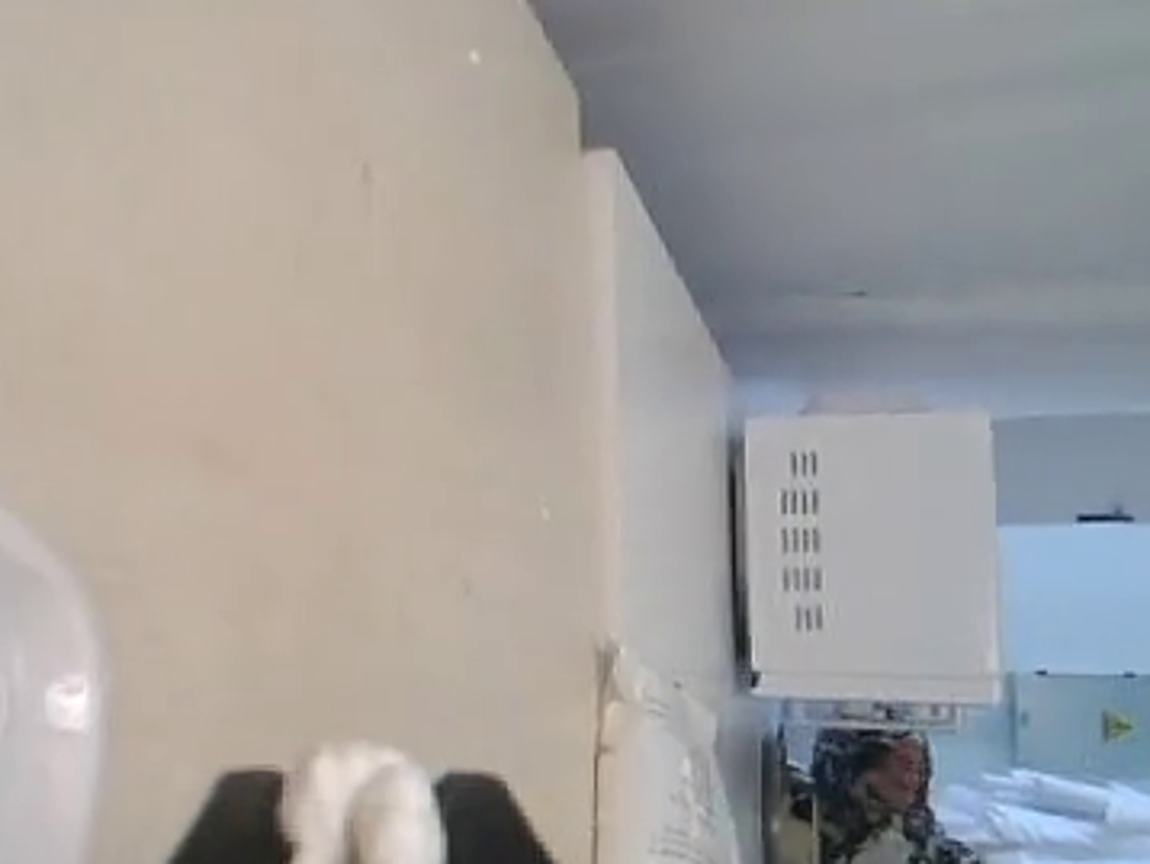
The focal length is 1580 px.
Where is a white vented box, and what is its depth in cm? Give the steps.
Pixel: (862, 509)
Endpoints: (872, 415), (872, 698)
Apparent size = 698 - 415 = 283 px
Actual size ≈ 28.2 cm
Distance = focal length · actual size / apparent size = 1580 · 28.2 / 283 = 157.4 cm
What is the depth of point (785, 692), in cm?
159.9
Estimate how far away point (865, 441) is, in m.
1.60
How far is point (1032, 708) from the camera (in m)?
4.70
